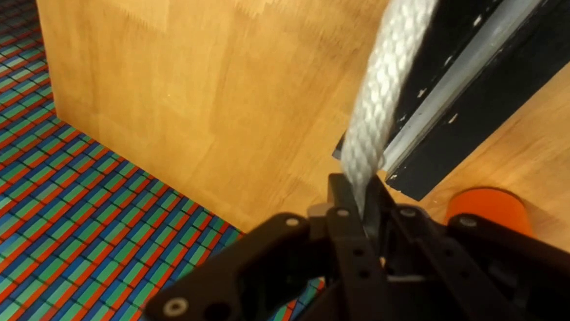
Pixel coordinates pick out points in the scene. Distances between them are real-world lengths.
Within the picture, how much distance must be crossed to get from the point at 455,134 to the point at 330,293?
148 millimetres

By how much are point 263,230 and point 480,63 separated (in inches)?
5.43

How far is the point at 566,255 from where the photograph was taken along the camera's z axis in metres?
0.102

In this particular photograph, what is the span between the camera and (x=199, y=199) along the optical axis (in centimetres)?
47.1

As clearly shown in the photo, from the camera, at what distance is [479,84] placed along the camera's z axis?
179mm

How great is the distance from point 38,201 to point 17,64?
1.349 feet

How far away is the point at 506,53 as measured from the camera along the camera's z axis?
0.166 m

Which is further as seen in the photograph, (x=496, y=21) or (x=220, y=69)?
(x=220, y=69)

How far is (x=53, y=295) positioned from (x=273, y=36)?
2.046 ft

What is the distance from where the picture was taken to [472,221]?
0.389ft

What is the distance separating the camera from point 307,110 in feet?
1.015

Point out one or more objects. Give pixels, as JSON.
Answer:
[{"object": "rope", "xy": [385, 71]}]

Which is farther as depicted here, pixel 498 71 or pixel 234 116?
pixel 234 116

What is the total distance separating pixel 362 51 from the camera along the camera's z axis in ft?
0.839

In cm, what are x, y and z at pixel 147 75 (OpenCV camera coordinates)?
(-13.8, -8.6, 36.3)

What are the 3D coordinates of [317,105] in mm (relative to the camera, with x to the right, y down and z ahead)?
(27, -46, 301)

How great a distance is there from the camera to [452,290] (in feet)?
0.268

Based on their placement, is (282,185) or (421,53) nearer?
(421,53)
